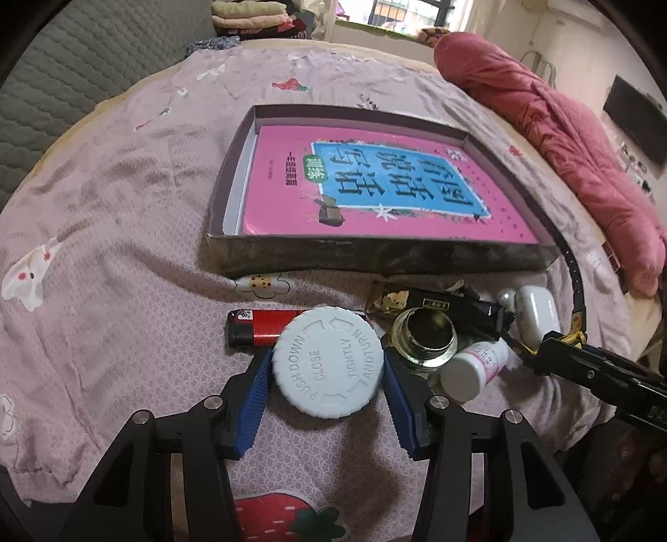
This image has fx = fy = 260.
what is distance of the point at (x=352, y=216) to the camera
Use cm.
=> About 18.4cm
Between the point at (x=133, y=176) and the point at (x=306, y=67), what's closest to the camera?
=> The point at (x=133, y=176)
I'm trying to tell which is farther from the camera, the point at (x=368, y=365) or the point at (x=320, y=64).
=> The point at (x=320, y=64)
Let me check the distance from the point at (x=306, y=67) to the point at (x=320, y=64). Use cm.
=> About 6.1cm
How far would I have to move to get from the point at (x=133, y=176) to the point at (x=352, y=216) in a straight line (cm)?
=> About 21.6cm
Camera distance of the point at (x=402, y=500) (cm)?
=> About 9.4cm
Say the depth of the point at (x=183, y=440). Use cm.
=> About 5.5cm
